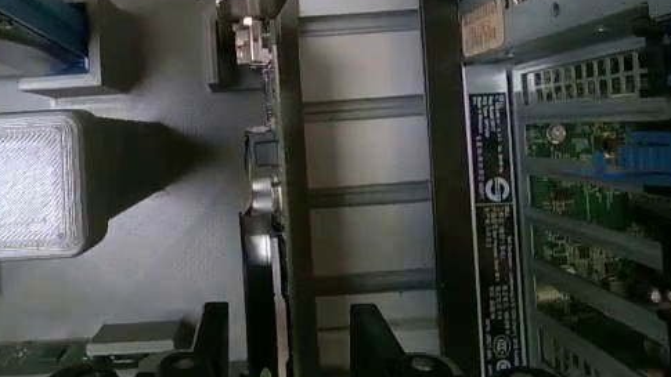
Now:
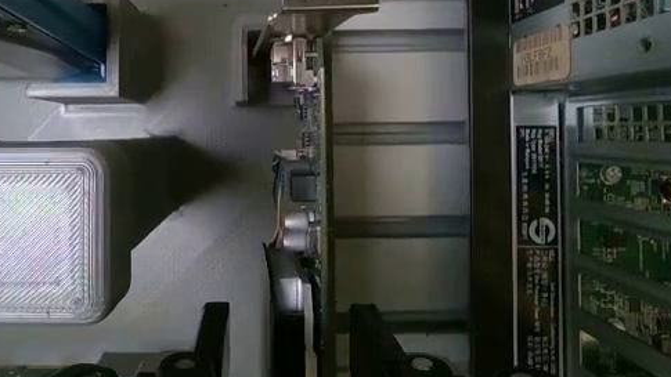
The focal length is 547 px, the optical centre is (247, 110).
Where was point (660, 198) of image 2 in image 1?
[603, 153]
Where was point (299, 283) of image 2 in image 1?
[267, 239]
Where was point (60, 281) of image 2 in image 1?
[46, 219]
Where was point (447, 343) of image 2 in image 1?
[418, 299]
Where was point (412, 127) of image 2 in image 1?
[377, 102]
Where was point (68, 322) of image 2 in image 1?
[56, 255]
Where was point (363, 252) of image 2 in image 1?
[335, 220]
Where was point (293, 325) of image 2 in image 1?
[262, 274]
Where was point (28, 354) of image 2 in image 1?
[33, 329]
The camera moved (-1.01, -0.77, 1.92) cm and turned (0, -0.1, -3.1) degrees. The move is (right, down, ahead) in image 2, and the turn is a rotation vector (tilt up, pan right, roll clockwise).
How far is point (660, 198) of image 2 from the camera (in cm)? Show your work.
Match in image 1: (603, 153)
Lens distortion: small
Corrected for the turn = (603, 153) rotated by (0, 0.1, 3.1) degrees = (602, 172)
Disparity in x = 602 - 660 = -58 px
Pixels from centre = 602 - 247 = 355 px
Depth = (focal length * move right - pixels from centre * move ahead) / disparity = (547 * (-1.01) - 355 * 1.92) / (-58) = (-552.47 - 681.6) / (-58) = -1234.07 / (-58) = 21.3 cm
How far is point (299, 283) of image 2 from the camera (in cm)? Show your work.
Match in image 1: (267, 239)
Lens distortion: small
Corrected for the turn = (267, 239) rotated by (0, 0.1, 3.1) degrees = (261, 240)
Disparity in y = 240 - 283 = -43 px
Pixels from centre = 240 - 110 = 130 px
Depth = (focal length * move down - pixels from centre * move ahead) / disparity = (547 * (-0.77) - 130 * 1.92) / (-43) = (-421.19 - 249.6) / (-43) = -670.79 / (-43) = 15.6 cm
